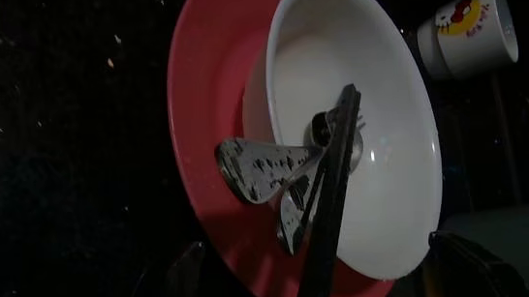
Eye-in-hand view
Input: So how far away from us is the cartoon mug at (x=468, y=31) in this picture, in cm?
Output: 39.2 cm.
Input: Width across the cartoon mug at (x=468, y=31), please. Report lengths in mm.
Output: 80 mm.
